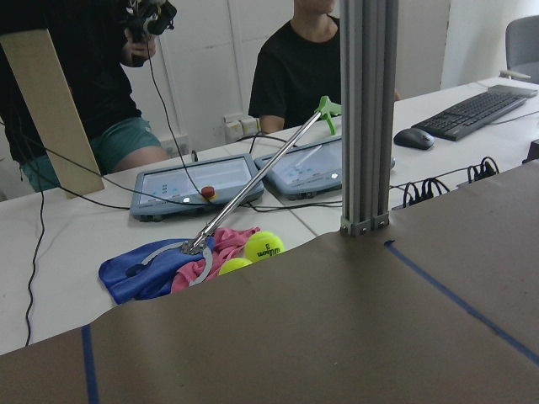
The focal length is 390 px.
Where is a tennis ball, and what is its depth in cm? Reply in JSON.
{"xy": [263, 244], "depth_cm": 65.1}
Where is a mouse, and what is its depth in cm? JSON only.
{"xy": [414, 138], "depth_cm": 105.6}
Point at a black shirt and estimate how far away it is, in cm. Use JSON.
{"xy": [298, 69], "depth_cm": 136.8}
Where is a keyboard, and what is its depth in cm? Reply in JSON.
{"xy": [468, 115], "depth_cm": 118.2}
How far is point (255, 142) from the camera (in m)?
1.20
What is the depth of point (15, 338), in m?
0.61
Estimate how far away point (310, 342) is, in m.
0.42
